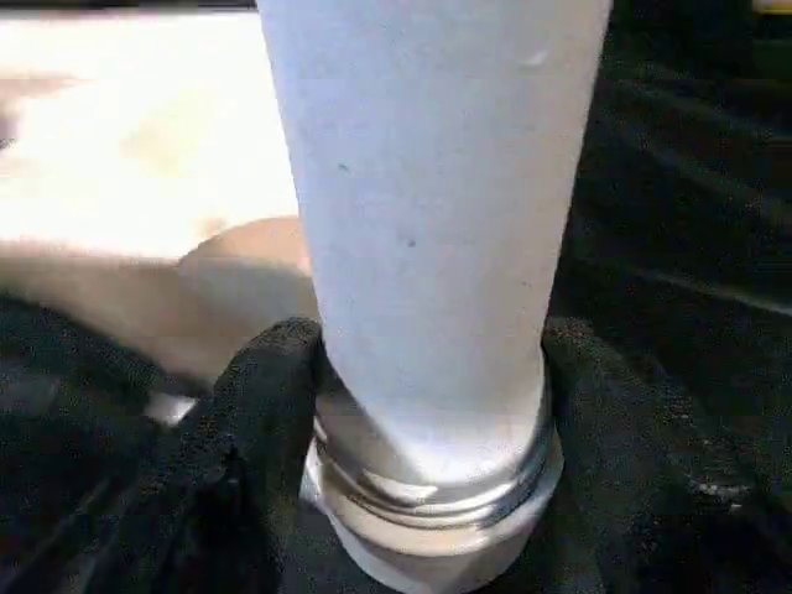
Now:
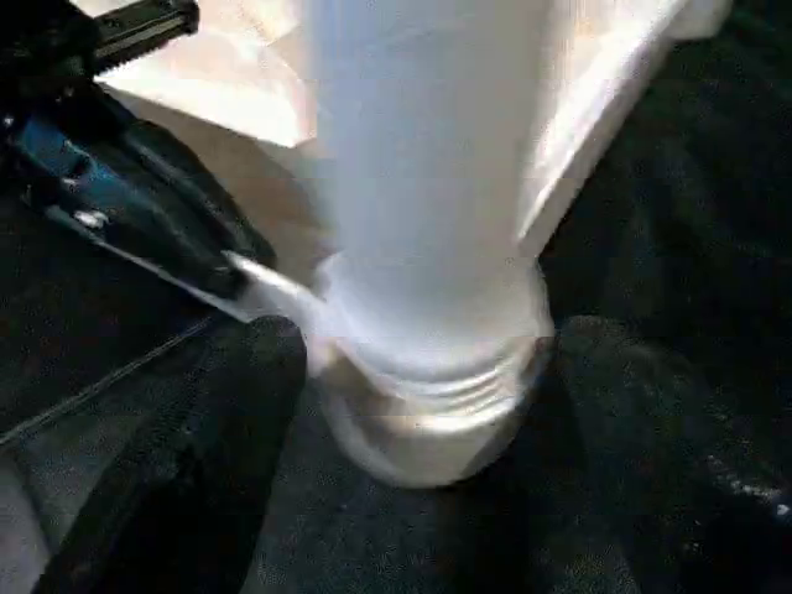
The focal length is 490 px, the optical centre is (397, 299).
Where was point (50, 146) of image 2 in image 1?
out of view
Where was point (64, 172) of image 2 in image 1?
out of view
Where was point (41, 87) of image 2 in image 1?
out of view
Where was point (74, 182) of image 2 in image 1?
out of view
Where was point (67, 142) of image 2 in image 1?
out of view
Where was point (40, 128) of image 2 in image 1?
out of view
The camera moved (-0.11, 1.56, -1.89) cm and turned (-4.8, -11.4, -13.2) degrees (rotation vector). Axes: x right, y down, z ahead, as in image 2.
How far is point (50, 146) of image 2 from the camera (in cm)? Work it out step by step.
Same point in image 1: out of view, so can't triangulate
Depth by eye ≈ 14.6 cm
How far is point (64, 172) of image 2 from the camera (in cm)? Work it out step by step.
Same point in image 1: out of view, so can't triangulate
Depth by eye ≈ 14.9 cm
